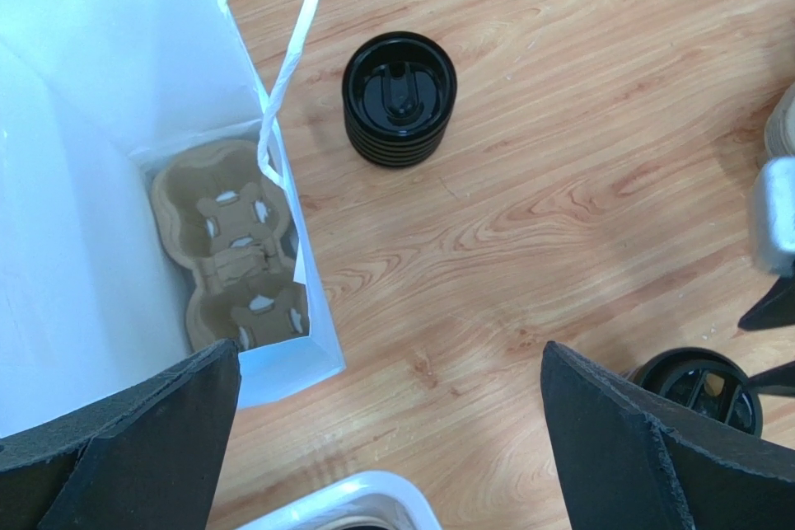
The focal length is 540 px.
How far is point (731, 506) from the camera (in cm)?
6.5
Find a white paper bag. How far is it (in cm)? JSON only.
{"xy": [72, 82], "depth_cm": 32.6}
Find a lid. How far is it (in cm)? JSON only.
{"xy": [401, 79], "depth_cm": 43.4}
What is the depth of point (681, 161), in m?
0.49
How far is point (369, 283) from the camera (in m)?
0.47
